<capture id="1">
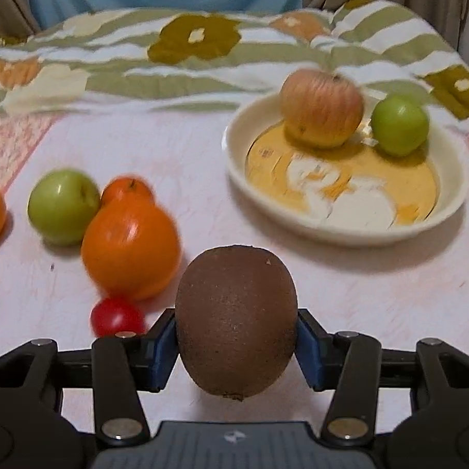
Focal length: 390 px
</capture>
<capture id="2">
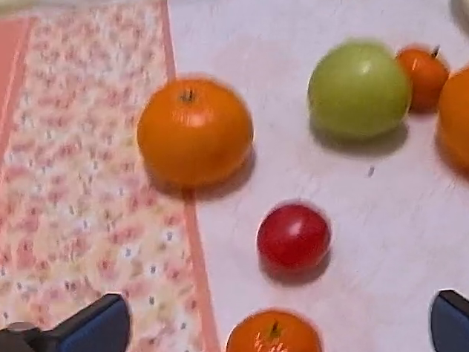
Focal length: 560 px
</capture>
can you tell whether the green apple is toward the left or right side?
right
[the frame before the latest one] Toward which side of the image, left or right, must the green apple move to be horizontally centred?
right
